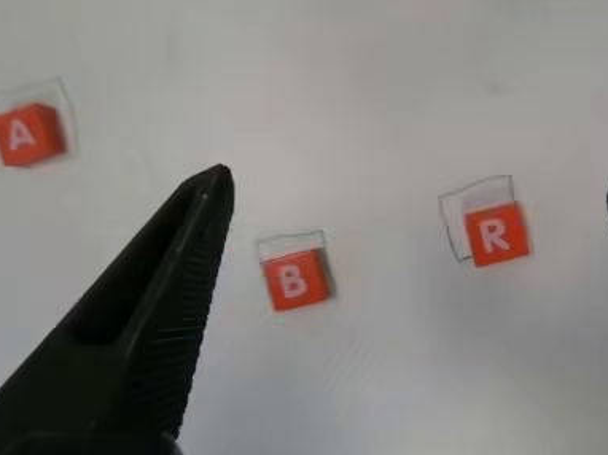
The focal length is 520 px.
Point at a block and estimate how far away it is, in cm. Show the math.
Position in the image: (27, 126)
Endpoints: (19, 107), (38, 161)
Size in the image = sqrt((38 - 19)^2 + (161 - 107)^2) = 57 px
Actual size: about 3.3 cm
Distance from the camera = focal length * actual size / size in the image = 520 * 3.3 / 57 = 30.1 cm
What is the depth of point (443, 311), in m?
0.292
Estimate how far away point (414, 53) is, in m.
0.294
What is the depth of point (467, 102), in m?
0.292
